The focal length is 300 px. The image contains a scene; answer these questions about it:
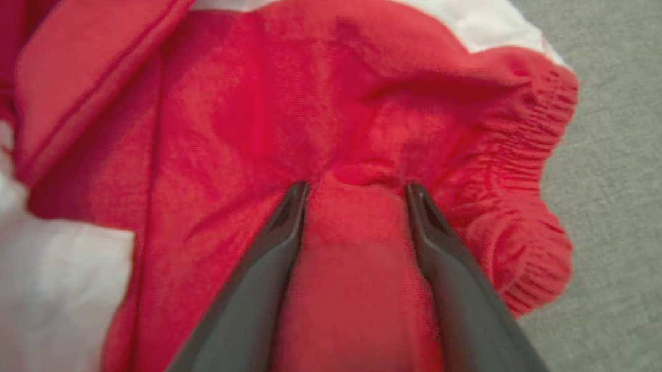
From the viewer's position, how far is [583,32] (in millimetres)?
96

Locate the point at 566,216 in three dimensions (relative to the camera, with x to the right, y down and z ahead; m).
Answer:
(0.068, 0.009, 0.082)

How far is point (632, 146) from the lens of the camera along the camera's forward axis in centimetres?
8.5

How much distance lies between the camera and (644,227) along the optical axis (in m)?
0.080

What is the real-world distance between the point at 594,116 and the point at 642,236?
0.126ft

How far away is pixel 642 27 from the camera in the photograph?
0.313 feet

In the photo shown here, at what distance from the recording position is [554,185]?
8.4 centimetres

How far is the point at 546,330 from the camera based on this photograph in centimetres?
7.6

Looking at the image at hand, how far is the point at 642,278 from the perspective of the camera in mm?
77

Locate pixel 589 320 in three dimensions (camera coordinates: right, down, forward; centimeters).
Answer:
(7.0, 3.7, 7.6)

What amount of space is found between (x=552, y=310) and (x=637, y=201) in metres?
0.043

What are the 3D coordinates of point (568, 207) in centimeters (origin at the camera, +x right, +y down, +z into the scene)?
(6.9, 0.6, 8.2)

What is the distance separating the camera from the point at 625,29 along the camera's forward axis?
0.095 metres

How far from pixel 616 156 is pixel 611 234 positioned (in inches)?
0.96

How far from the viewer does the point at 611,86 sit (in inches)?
3.55

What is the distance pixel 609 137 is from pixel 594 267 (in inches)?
1.63

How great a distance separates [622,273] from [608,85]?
0.060 metres
